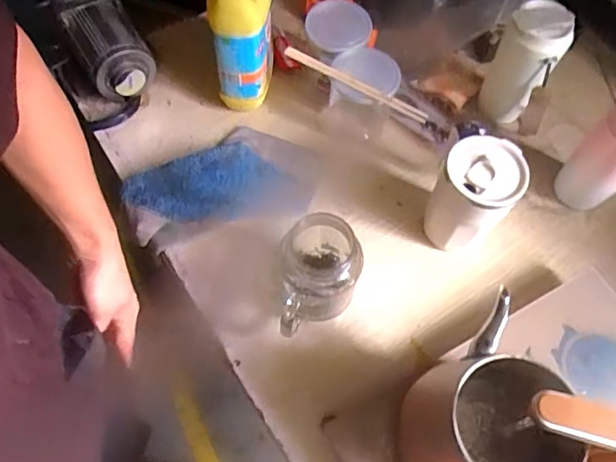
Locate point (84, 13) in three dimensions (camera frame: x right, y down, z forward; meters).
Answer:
(-0.291, -0.284, 0.686)

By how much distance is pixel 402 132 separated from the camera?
74.8 centimetres

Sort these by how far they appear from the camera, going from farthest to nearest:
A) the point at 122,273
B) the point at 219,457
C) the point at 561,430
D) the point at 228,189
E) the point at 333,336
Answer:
the point at 219,457 > the point at 228,189 > the point at 333,336 > the point at 122,273 > the point at 561,430

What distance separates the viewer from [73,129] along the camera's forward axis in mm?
465

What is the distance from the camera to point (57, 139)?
456 millimetres

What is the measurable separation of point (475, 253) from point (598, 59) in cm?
44.3

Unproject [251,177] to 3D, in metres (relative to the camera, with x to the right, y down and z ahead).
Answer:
(-0.074, -0.071, 0.697)

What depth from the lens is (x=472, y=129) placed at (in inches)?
23.33

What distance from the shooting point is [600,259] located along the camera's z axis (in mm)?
665

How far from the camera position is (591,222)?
692 millimetres

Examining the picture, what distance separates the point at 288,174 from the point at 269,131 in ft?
0.274

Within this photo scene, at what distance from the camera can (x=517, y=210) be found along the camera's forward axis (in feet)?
2.296

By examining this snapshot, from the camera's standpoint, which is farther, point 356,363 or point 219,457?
point 219,457

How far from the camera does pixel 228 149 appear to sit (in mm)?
685

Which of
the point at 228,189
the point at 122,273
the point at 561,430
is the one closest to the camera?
the point at 561,430

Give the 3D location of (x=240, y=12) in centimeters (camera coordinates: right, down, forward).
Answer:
(-7.5, -24.2, 58.4)

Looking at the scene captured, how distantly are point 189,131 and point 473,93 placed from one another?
417mm

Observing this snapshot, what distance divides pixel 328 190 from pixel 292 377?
9.92 inches

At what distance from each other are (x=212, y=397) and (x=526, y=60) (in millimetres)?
979

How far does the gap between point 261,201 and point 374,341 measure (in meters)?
0.230

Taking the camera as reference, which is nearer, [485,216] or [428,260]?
[485,216]

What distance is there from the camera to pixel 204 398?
124.1 cm

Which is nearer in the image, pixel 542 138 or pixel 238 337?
pixel 238 337
